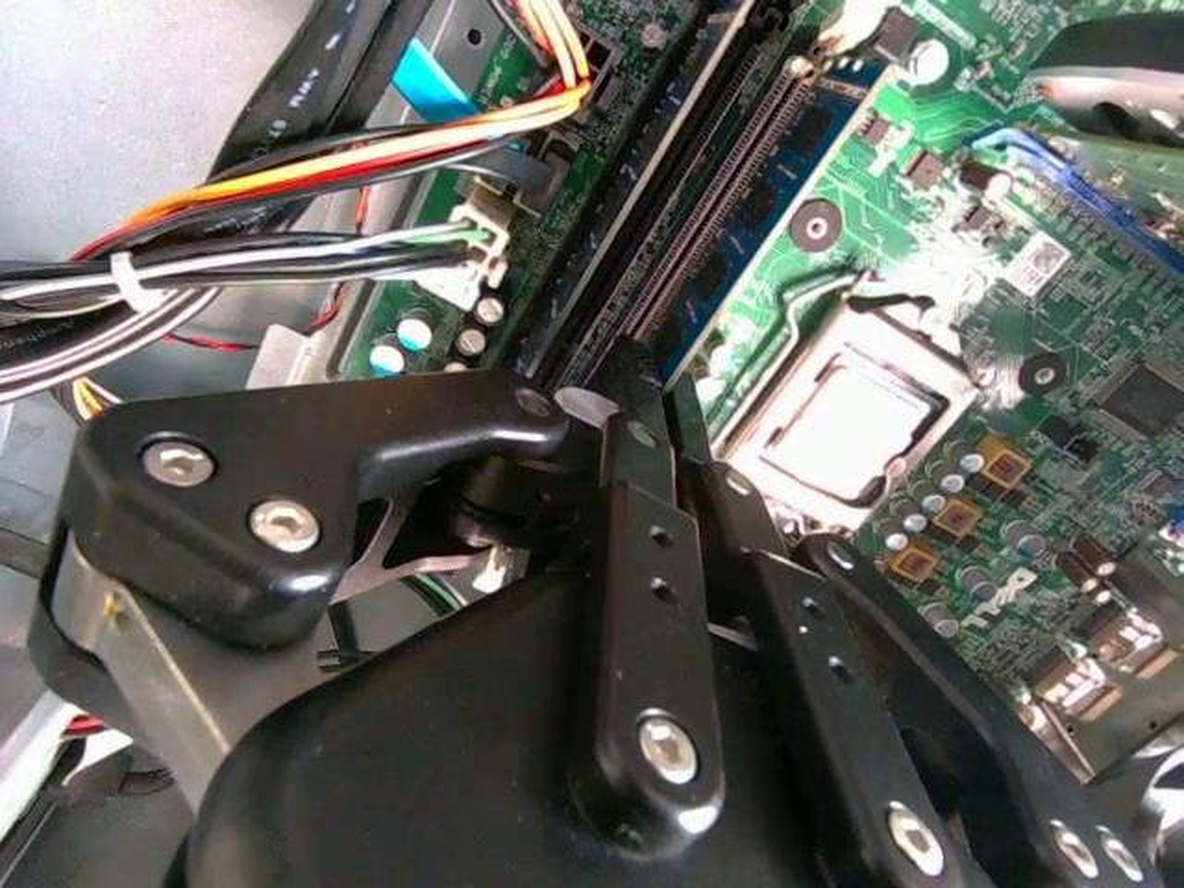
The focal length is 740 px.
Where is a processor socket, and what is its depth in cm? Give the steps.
Pixel: (864, 402)
Endpoints: (776, 498), (923, 336)
Size in the image = sqrt((923 - 776)**2 + (498 - 336)**2) = 219 px
True size ~ 5.5 cm
Depth = focal length * true size / size in the image = 740 * 5.5 / 219 = 18.6 cm
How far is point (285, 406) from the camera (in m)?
0.089
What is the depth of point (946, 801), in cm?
9.2
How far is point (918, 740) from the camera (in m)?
0.099
